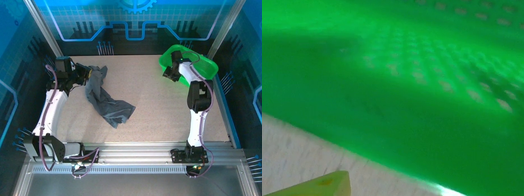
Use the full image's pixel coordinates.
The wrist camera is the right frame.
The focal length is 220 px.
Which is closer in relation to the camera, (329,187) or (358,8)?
(329,187)

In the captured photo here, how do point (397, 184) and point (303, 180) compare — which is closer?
point (397, 184)

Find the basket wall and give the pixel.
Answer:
(435, 75)

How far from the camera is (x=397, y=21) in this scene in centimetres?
13.3

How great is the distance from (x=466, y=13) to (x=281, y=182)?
190 mm

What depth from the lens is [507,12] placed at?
0.390 feet

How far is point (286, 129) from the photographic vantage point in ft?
0.565

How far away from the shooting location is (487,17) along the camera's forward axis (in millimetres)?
122

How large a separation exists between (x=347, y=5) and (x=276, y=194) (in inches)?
4.46

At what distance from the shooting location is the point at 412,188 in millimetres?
153

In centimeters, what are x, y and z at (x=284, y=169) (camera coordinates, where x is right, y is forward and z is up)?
(-9.1, 18.0, -6.0)

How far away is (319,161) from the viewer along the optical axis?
0.169 meters

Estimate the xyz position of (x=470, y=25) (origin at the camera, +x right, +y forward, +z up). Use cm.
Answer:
(4.4, 12.5, 4.1)

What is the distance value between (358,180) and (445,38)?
11.7 centimetres

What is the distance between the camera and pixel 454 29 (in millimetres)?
128

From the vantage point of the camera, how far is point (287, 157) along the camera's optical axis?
0.177 metres

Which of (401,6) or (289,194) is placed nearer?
(289,194)
